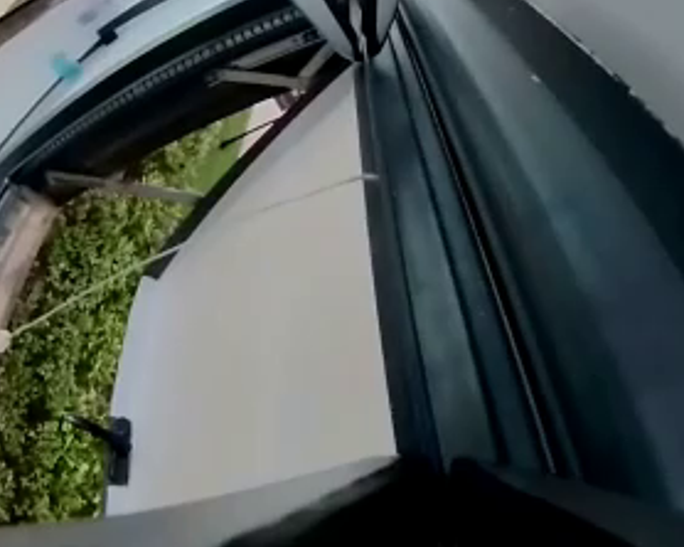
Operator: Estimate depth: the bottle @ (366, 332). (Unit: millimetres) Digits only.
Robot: Bottle not found
Operator: What's the camera depth reading for the point at (316, 247), in millimetres? Digits only.
Robot: 439
Operator: Where along the depth axis is the point at (586, 52), counting from the camera, in millimetres? Digits only.
Robot: 204
